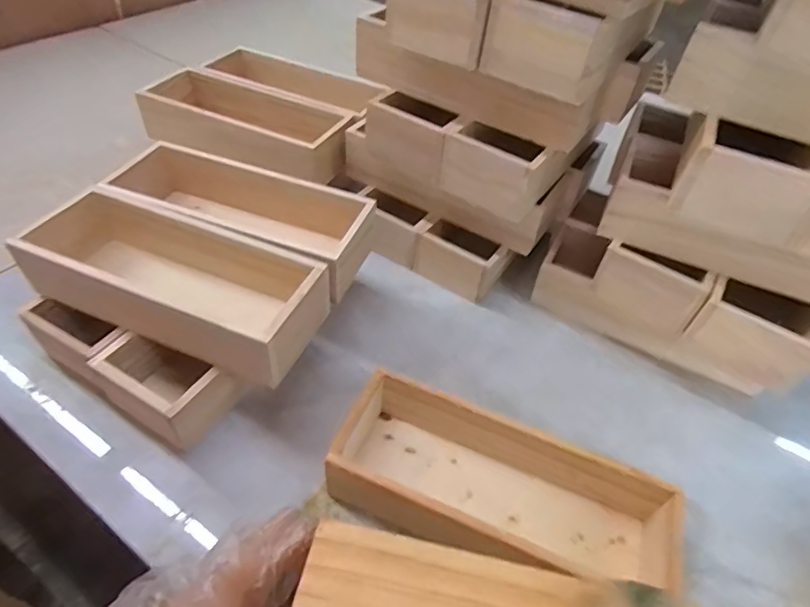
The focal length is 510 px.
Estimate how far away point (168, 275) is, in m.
0.433
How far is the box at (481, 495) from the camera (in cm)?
41.5
